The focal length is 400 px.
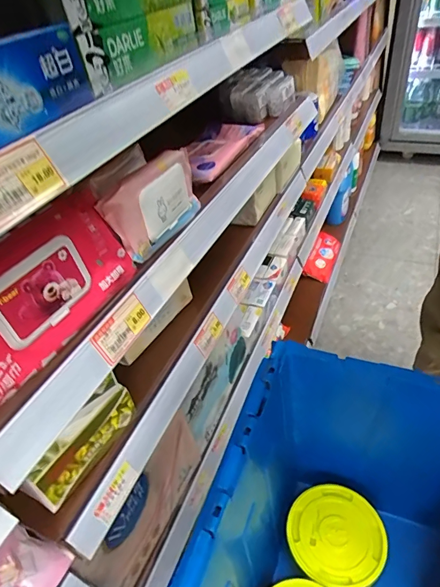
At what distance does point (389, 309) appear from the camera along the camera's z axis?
1797mm

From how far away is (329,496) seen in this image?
63.2 cm

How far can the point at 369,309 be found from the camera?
1.793 metres

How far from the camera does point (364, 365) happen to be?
0.528 m

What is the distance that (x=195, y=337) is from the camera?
605mm

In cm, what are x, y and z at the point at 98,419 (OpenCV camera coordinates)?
(-13.5, 14.1, 44.5)

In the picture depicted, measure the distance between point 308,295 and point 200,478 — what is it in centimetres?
96.8

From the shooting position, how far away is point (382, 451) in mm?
599

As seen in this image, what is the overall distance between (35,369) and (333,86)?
1303 millimetres

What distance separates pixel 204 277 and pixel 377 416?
0.338 metres

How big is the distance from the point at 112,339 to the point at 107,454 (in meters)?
0.162

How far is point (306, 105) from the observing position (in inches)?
33.99

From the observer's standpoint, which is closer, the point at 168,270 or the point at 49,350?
the point at 49,350

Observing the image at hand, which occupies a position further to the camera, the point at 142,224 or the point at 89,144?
the point at 142,224

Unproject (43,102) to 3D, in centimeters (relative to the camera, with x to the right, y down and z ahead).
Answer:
(-12.8, -13.9, 29.0)

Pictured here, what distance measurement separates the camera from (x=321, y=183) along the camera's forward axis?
145.2 centimetres

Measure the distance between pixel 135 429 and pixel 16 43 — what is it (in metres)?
0.405

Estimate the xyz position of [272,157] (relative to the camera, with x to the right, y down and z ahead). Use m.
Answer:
(0.093, -0.241, 0.707)

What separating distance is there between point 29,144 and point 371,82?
2751 mm

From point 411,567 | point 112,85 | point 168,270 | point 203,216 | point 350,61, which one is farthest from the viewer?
point 350,61

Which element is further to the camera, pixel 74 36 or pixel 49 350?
pixel 49 350

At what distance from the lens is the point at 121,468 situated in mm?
466

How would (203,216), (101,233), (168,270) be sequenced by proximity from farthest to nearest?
(203,216) → (168,270) → (101,233)
